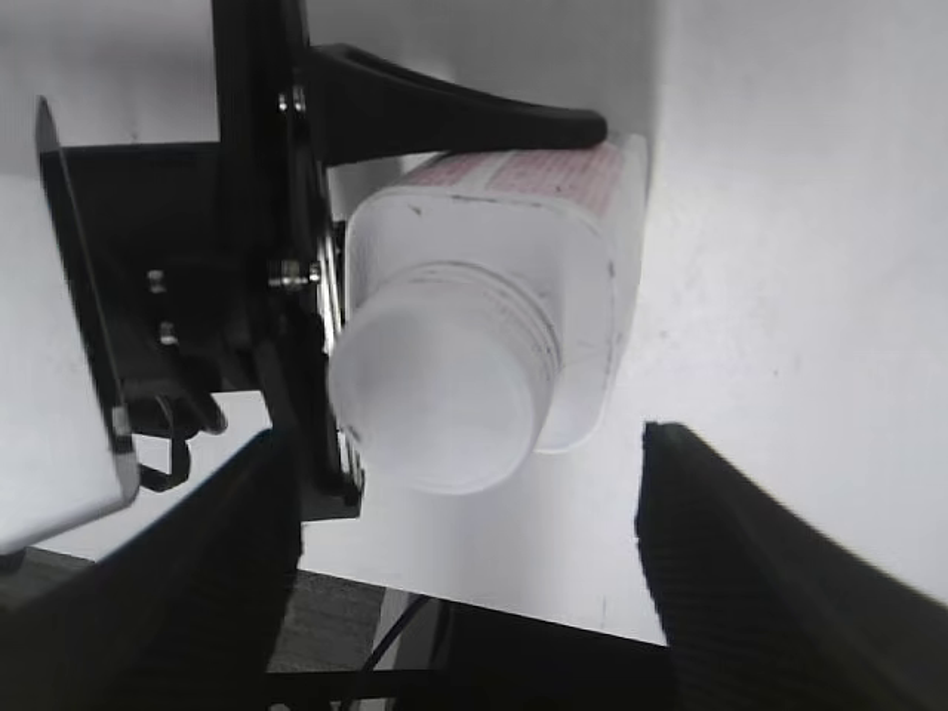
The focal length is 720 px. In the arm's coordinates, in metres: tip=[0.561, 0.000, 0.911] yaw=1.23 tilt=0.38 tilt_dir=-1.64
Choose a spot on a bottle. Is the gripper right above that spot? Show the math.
Bottle: pixel (571, 252)
Where the gripper would land: (476, 469)
Error right in the picture ≈ 0.006 m
Error up in the picture ≈ 0.029 m
Picture right, in the arm's axes = (cos(yaw), sin(yaw)) = (cos(1.23), sin(1.23)) = (0.334, 0.942)
Picture up, in the arm's axes = (-sin(yaw), cos(yaw)) = (-0.942, 0.334)
Move = error right × picture right + error up × picture up = 0.006 × (0.334, 0.942) + 0.029 × (-0.942, 0.334) = (-0.025, 0.015) m
Goal = tip + move = (0.561, 0.000) + (-0.025, 0.015) = (0.536, 0.015) m
Distance to move = √((-0.025)² + 0.015²) = 0.029 m
Lined up (within 0.02 m)? 0.029 ≥ 0.02, so no
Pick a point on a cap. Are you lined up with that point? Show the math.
Cap: pixel (437, 391)
Where the gripper would land: (476, 469)
Error right in the picture ≈ -0.008 m
Error up in the picture ≈ 0.014 m
Picture right, in the arm's axes = (cos(yaw), sin(yaw)) = (cos(1.23), sin(1.23)) = (0.334, 0.942)
Picture up, in the arm's axes = (-sin(yaw), cos(yaw)) = (-0.942, 0.334)
Move = error right × picture right + error up × picture up = -0.008 × (0.334, 0.942) + 0.014 × (-0.942, 0.334) = (-0.016, -0.003) m
Goal = tip + move = (0.561, 0.000) + (-0.016, -0.003) = (0.545, -0.003) m
Distance to move = √((-0.016)² + (-0.003)²) = 0.016 m
Lined up (within 0.02 m)? 0.016 < 0.02, so yes
